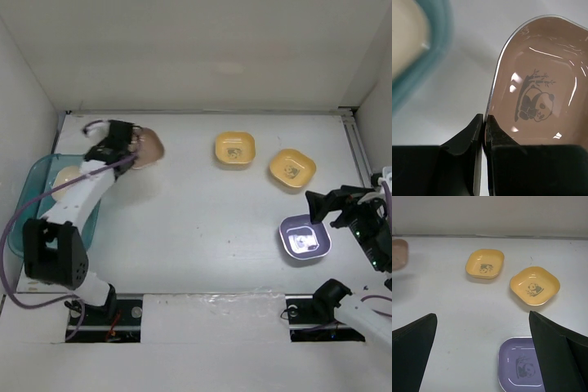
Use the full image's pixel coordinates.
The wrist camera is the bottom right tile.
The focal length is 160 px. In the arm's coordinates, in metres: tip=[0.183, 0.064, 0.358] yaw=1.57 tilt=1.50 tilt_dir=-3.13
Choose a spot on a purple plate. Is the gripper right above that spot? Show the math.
Purple plate: pixel (520, 369)
Going straight down, the gripper lands at: (508, 376)
Gap right in the image ≈ 0.033 m
Gap up in the image ≈ 0.017 m
Image right, in the arm's axes = (cos(yaw), sin(yaw)) = (cos(1.57), sin(1.57)) = (0.001, 1.000)
Image up, in the arm's axes = (-sin(yaw), cos(yaw)) = (-1.000, 0.001)
Move = gap right × image right + gap up × image up = 0.033 × (0.001, 1.000) + 0.017 × (-1.000, 0.001) = (-0.017, 0.033) m
Goal = tip + move = (0.183, 0.064) + (-0.017, 0.033) = (0.166, 0.097) m
Length of the move = √((-0.017)² + 0.033²) = 0.037 m
Lined up (within 0.02 m)? 0.037 ≥ 0.02, so no
